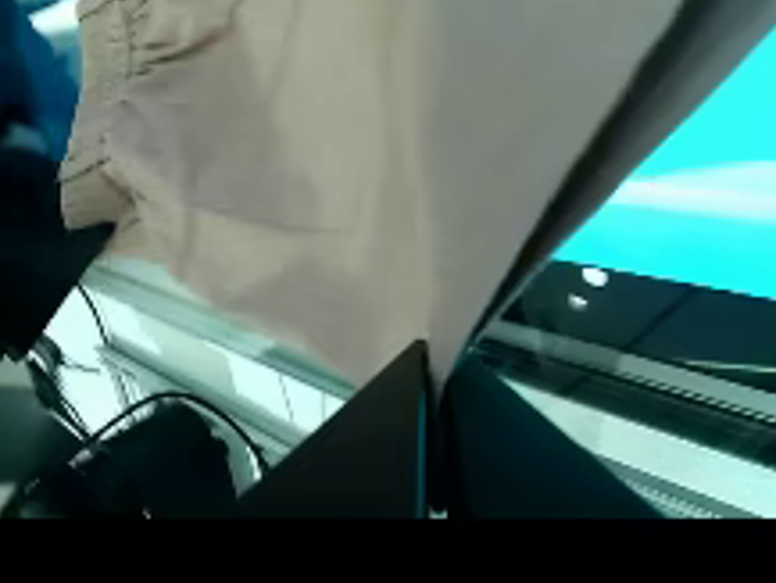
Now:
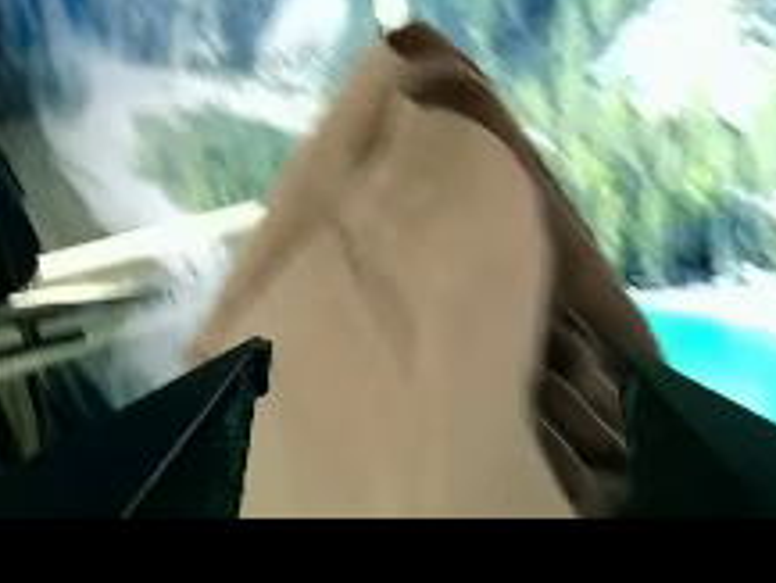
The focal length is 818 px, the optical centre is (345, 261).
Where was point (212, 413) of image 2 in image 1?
on the gripper
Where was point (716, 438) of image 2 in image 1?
on the gripper
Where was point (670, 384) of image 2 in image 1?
on the gripper
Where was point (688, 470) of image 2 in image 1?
on the gripper
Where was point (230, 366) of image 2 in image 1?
on the gripper
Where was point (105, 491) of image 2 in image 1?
on the gripper
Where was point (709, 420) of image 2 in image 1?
on the gripper
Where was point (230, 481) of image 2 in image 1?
on the gripper
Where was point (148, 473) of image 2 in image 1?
on the gripper
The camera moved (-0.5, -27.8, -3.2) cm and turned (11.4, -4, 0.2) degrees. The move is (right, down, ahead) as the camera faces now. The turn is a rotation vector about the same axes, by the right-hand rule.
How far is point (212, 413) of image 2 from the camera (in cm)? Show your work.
Match in image 1: it moves with the camera, so can't triangulate
Depth ≈ 13.5 cm
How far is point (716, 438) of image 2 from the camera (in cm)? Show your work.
Match in image 1: it moves with the camera, so can't triangulate
Depth ≈ 12.1 cm
